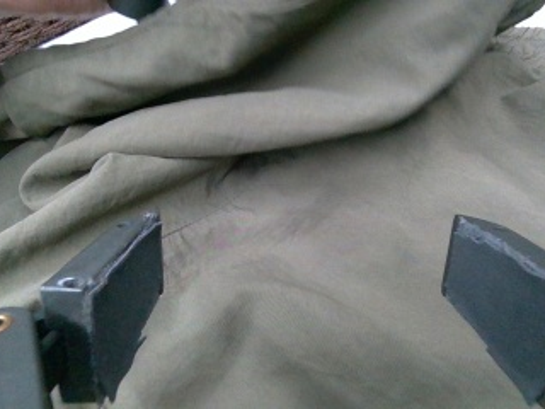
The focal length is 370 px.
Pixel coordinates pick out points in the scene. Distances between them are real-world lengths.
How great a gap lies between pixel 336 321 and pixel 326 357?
0.014 meters

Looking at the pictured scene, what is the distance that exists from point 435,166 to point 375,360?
0.100 meters

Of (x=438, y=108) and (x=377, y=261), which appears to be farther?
(x=438, y=108)

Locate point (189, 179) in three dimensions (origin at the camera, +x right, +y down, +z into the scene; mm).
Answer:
(-44, -13, 198)

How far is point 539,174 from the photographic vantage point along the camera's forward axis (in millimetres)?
170

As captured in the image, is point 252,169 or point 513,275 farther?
point 252,169

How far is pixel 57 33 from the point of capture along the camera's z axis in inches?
13.54

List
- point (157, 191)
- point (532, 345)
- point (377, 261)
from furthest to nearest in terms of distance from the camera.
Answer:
point (157, 191) → point (377, 261) → point (532, 345)

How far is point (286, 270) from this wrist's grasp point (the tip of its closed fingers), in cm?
4.9

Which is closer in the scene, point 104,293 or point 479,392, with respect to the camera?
point 104,293

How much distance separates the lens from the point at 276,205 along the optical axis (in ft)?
0.594

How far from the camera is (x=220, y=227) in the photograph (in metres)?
0.179

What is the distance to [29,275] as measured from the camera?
0.175 m

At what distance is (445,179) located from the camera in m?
0.175

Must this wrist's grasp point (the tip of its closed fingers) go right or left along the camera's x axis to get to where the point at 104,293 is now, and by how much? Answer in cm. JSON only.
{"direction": "left", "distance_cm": 3.8}

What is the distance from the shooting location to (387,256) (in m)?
0.154

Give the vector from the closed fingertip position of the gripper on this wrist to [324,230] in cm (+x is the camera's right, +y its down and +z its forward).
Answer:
(1.6, 0.5, 5.4)

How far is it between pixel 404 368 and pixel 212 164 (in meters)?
0.130

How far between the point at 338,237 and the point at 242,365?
0.066 meters

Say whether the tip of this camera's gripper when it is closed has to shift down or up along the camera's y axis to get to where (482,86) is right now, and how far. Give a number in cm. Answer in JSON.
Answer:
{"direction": "up", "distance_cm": 7.5}

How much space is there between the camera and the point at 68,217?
182 mm

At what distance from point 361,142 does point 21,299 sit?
18.2 centimetres

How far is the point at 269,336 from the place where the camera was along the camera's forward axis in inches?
5.49

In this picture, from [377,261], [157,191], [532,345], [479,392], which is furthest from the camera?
[157,191]

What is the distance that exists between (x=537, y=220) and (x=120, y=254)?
0.531 ft

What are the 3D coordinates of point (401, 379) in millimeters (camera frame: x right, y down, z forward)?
(43, 59, 125)

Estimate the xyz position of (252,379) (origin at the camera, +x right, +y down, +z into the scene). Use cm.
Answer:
(-0.7, 6.2, 13.2)
